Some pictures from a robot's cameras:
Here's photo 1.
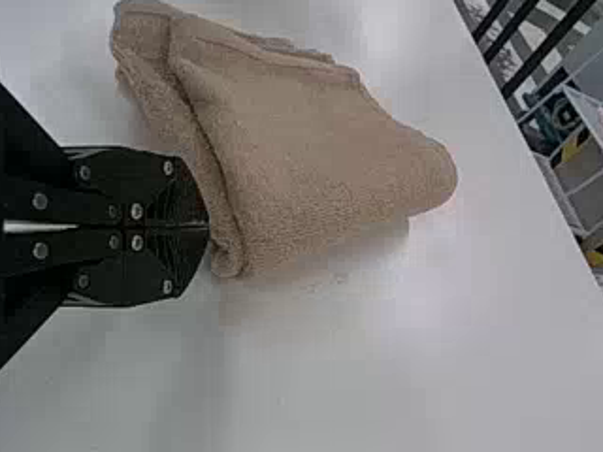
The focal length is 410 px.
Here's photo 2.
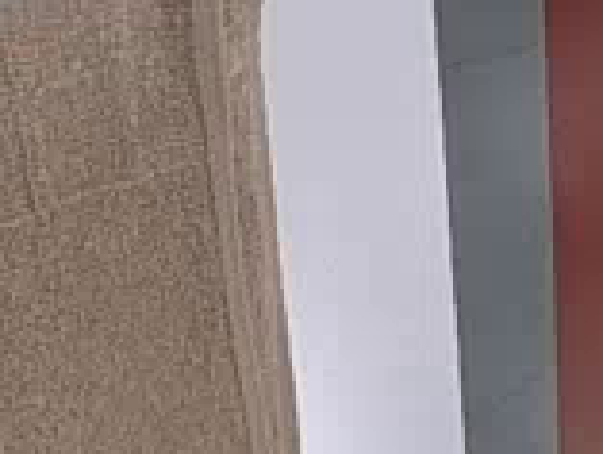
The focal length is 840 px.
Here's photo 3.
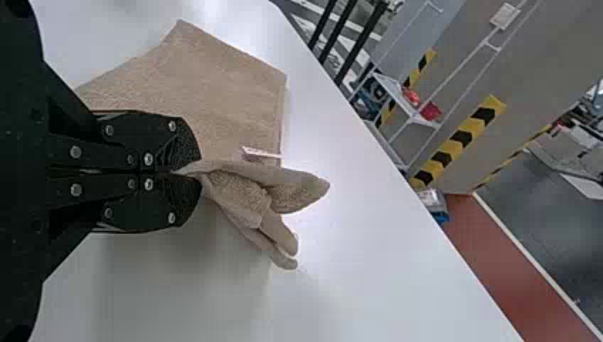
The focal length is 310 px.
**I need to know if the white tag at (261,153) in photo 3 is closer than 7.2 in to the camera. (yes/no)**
no

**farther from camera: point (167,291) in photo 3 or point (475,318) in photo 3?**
point (475,318) in photo 3

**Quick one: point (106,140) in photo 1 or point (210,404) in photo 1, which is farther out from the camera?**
point (106,140) in photo 1

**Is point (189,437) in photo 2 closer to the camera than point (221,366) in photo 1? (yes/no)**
no

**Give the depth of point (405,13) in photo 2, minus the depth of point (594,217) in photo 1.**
-62.3 in

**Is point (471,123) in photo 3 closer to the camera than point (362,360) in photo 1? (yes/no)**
no

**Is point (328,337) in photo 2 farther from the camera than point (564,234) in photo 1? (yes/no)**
no

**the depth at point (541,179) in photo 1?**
17.8 in

